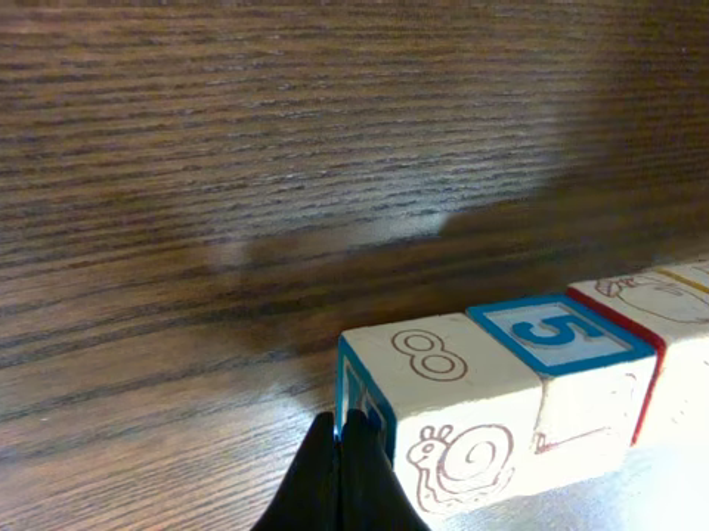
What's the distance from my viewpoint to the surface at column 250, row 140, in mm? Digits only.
82
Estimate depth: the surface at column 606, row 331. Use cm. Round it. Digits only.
11
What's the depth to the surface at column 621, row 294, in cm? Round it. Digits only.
12
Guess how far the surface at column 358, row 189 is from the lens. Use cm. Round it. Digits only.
10
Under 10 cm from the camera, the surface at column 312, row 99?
Yes.
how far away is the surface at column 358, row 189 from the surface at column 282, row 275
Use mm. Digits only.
23
